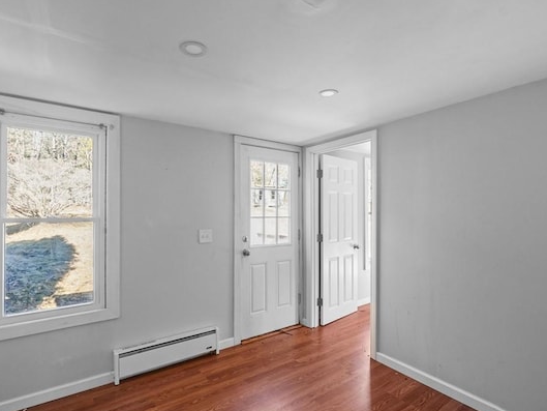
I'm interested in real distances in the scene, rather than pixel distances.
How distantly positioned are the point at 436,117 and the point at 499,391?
1983 mm

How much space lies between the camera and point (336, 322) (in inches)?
155

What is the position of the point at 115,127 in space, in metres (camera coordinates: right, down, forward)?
(-1.32, -0.64, 2.52)

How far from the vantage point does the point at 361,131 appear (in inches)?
123

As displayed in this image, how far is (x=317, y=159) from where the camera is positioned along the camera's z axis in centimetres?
379

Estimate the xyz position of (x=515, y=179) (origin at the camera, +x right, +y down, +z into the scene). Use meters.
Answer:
(1.55, -0.17, 2.08)

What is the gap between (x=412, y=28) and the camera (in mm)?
1449

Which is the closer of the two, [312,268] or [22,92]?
[22,92]

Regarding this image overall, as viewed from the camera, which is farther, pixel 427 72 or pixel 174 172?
pixel 174 172

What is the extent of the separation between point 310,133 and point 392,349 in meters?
2.19

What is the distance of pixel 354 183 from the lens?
4278 mm

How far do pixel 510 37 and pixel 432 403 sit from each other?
235 centimetres

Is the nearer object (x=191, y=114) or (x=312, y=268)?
(x=191, y=114)

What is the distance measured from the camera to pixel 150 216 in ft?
8.87

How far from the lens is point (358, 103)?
2381mm

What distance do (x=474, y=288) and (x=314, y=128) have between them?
6.14 feet

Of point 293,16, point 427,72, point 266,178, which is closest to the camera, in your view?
point 293,16

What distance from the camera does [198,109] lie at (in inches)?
97.3

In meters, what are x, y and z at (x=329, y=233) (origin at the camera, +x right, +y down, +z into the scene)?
(0.68, 0.35, 3.86)

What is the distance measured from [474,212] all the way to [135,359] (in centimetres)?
287

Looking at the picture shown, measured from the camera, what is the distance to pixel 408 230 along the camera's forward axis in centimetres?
271

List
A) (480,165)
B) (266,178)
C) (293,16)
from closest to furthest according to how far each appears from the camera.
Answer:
(293,16)
(480,165)
(266,178)

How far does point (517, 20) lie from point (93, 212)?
287cm
